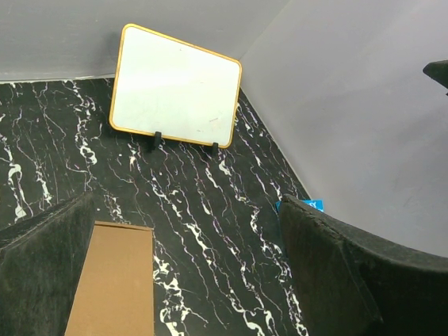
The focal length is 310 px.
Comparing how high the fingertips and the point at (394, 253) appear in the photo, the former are higher.
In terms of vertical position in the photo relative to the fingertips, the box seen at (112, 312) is further down.
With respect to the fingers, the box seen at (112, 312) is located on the left.
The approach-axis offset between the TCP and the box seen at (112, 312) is 3.6 centimeters.
